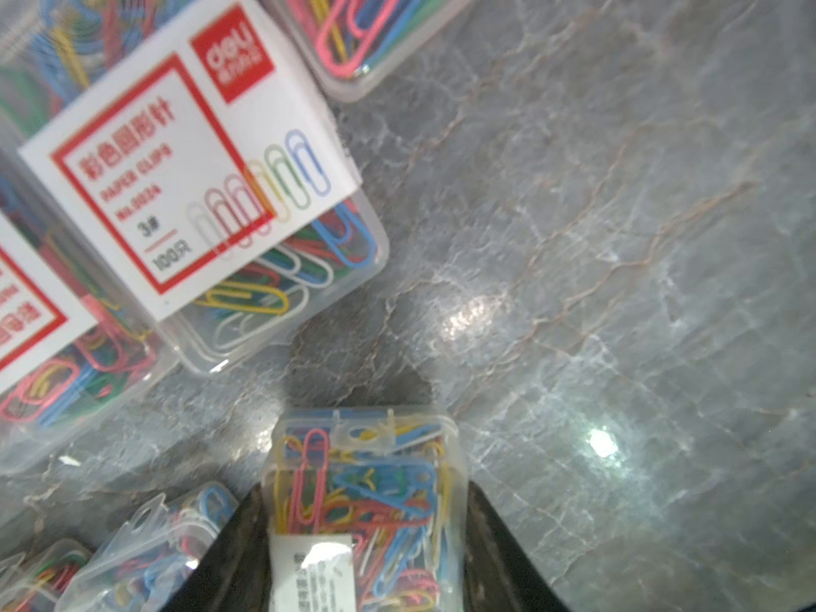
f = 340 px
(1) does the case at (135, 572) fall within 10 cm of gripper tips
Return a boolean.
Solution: true
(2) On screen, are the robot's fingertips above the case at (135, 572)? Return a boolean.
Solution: true
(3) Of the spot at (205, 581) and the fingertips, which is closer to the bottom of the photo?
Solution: the spot at (205, 581)
